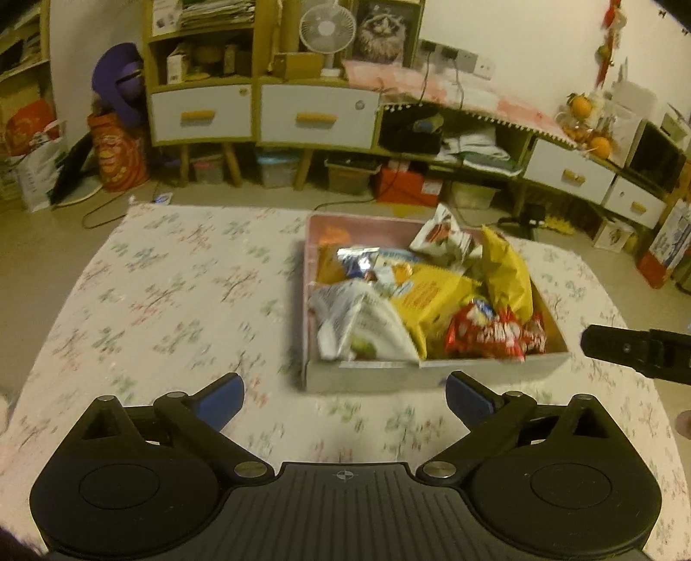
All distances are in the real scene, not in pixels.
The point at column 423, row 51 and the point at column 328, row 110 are 48.3 centimetres apart.
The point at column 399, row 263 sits 34.1 centimetres from the camera.
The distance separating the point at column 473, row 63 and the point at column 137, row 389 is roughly 141.2 centimetres.
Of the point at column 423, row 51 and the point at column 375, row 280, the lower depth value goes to the point at column 375, row 280.
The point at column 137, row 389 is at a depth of 23.5 centimetres.
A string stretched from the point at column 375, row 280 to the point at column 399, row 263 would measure 6.5 centimetres.
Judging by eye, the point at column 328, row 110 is 87.8 centimetres from the camera.
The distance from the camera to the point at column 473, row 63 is 94.8 centimetres.
